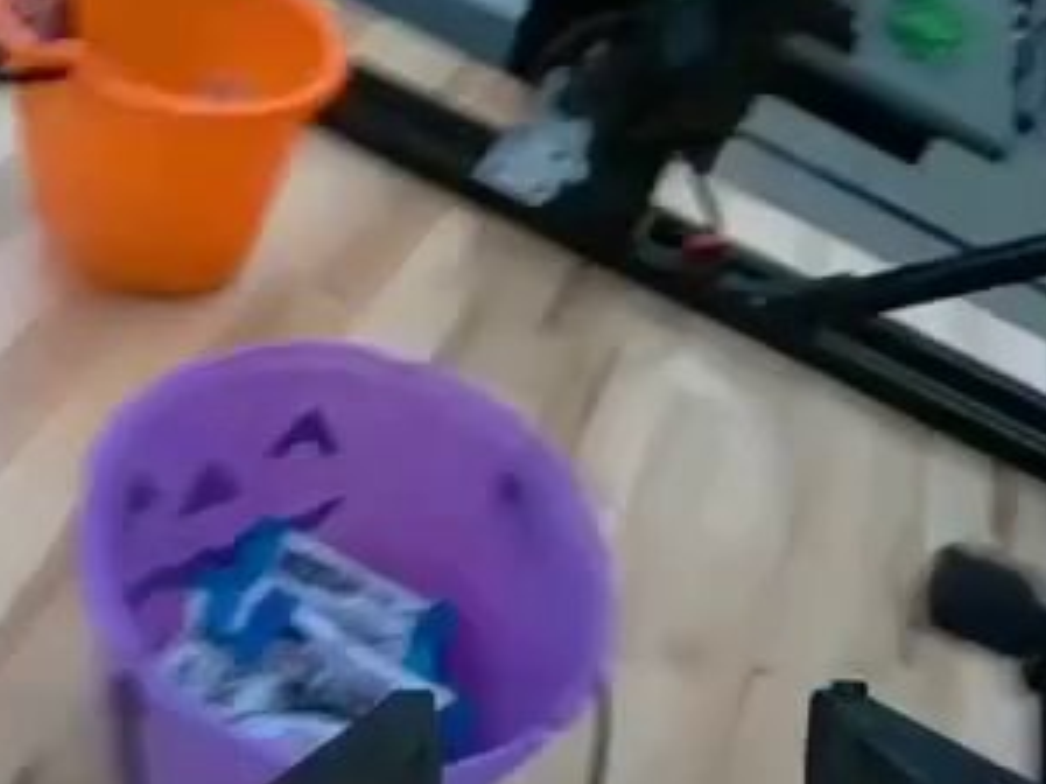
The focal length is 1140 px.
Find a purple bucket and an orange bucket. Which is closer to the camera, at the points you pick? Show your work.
Purple bucket: at (323, 435), depth ≈ 44.2 cm
Orange bucket: at (183, 1), depth ≈ 59.7 cm
Depths: 44.2 < 59.7
Answer: purple bucket
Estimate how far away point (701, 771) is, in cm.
51.6
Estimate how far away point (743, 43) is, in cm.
62.3
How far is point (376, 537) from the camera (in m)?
0.473
